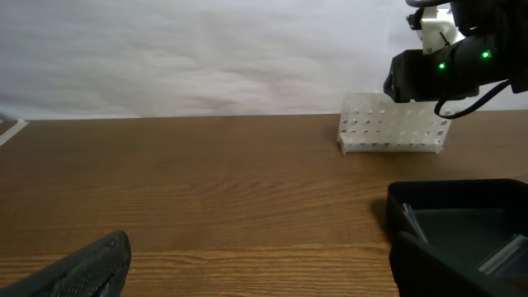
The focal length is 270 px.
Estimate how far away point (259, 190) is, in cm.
39.8
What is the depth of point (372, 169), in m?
0.442
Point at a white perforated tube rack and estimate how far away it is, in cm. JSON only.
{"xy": [384, 126], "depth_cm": 46.4}
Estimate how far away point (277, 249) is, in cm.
30.6
